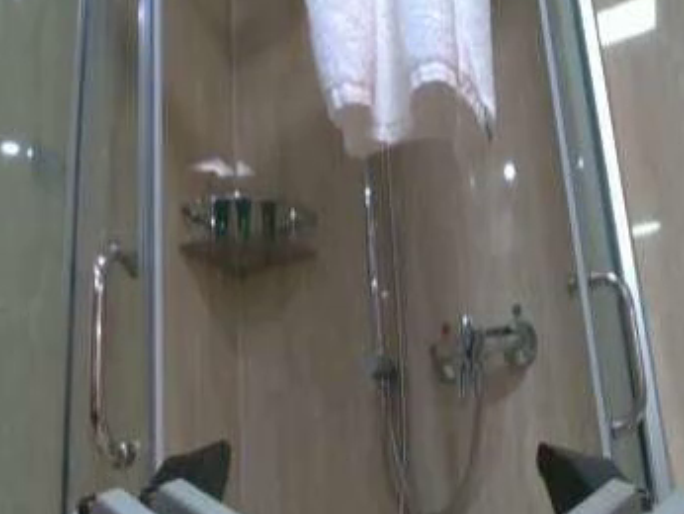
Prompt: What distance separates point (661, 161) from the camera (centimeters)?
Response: ~114.8 cm

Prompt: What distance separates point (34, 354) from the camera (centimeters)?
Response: ~60.3 cm

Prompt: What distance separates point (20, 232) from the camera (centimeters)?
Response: ~62.4 cm

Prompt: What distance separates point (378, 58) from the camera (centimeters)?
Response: ~54.9 cm

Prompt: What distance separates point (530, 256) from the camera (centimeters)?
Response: ~123.4 cm

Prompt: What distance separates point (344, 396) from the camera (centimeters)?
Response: ~135.2 cm

